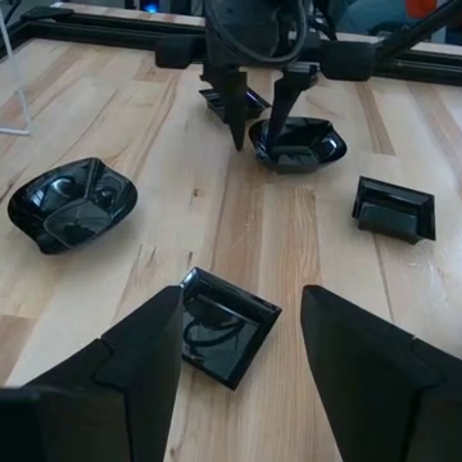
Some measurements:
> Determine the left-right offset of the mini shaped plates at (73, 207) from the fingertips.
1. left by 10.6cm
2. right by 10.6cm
1.
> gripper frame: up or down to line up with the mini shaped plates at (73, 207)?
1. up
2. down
2.
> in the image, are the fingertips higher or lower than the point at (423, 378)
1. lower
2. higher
2.
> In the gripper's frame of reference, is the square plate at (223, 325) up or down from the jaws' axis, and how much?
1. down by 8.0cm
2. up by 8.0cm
1.
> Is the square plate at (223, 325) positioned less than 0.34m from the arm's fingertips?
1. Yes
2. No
1.
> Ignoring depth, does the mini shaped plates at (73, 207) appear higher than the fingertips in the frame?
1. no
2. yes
2.
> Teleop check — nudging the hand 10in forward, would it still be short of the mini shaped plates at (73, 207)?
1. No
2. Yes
1.
